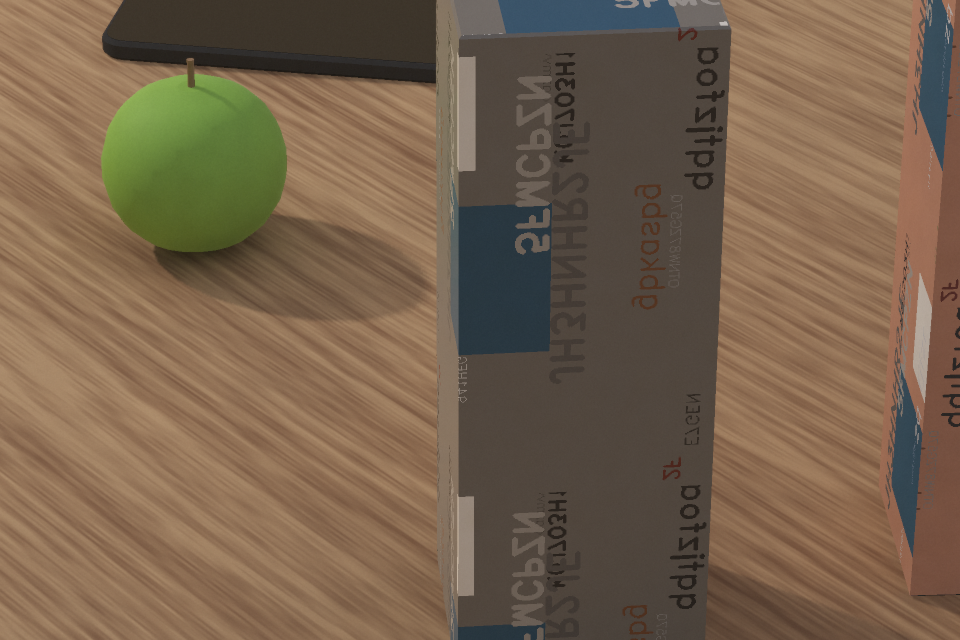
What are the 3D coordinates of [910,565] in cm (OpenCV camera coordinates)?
(12.8, 7.3, 103.3)

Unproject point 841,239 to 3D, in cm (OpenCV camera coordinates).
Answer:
(12.8, -2.8, 123.2)

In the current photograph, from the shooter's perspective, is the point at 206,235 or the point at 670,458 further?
the point at 206,235

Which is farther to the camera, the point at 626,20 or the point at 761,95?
the point at 761,95

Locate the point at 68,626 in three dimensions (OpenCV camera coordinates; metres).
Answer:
(-0.121, 0.090, 1.021)

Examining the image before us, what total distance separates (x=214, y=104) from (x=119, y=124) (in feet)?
0.113

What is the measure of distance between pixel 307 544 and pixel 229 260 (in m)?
0.184

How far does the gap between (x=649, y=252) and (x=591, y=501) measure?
7.9cm

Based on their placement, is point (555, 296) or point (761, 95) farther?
point (761, 95)

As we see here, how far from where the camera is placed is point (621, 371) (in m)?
0.947

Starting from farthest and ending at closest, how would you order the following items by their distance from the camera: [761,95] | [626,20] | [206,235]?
[761,95], [206,235], [626,20]

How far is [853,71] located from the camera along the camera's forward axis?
1.353 metres

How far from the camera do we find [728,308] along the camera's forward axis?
1.189 metres

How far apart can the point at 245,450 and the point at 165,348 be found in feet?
0.235

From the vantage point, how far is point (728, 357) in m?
1.159

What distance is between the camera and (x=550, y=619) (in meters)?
0.984

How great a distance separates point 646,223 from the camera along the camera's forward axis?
3.034 ft

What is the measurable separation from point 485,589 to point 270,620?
3.14 inches

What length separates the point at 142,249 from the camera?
1.224 meters

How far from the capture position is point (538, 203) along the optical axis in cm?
91.9

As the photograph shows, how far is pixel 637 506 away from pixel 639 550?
0.048 feet

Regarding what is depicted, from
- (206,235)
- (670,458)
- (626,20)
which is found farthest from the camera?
(206,235)

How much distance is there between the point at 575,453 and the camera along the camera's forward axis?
958 millimetres
